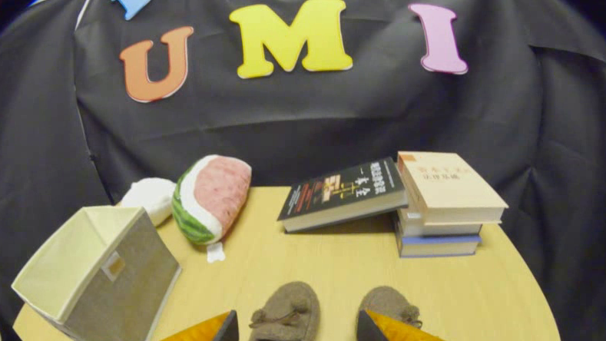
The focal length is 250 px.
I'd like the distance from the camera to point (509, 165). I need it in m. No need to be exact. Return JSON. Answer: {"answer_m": 0.72}
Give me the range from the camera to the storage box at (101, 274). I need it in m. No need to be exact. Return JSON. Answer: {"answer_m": 0.21}
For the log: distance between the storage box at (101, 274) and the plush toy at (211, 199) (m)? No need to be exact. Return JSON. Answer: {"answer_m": 0.29}
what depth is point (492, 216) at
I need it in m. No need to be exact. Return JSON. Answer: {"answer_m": 0.33}
